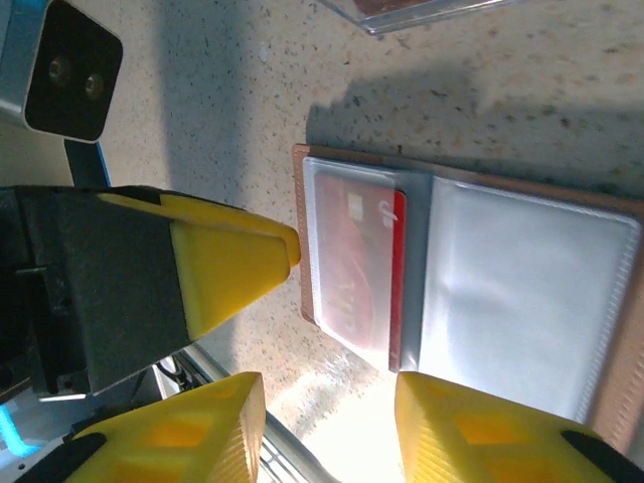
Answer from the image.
Less than 30cm between the lens and point (77, 317)? Answer yes or no.
=> Yes.
Less than 73cm between the lens and point (215, 369)? Answer yes or no.
=> Yes.
Less than 30cm between the lens and point (360, 348)? Answer yes or no.
=> Yes.
Less than 9.3cm between the lens and point (542, 351)? Answer yes or no.
=> No.
Less than 40cm between the lens and point (331, 338)? Answer yes or no.
=> Yes.
Less than 40cm between the lens and point (299, 391)? Answer yes or no.
=> Yes.
